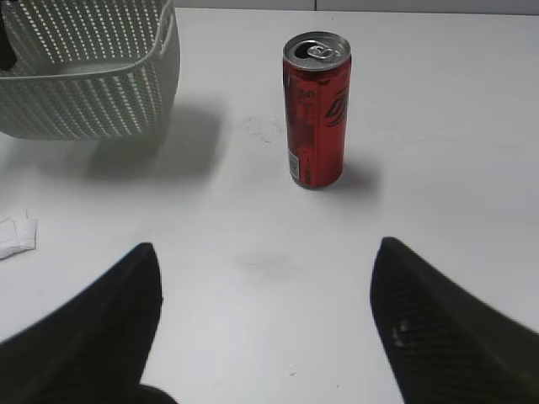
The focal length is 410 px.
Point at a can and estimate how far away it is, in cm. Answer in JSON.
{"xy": [317, 58], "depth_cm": 30.7}
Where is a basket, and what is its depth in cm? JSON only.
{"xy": [62, 39], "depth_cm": 48.2}
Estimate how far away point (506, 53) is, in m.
0.518
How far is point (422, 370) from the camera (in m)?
0.091
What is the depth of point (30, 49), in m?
0.466
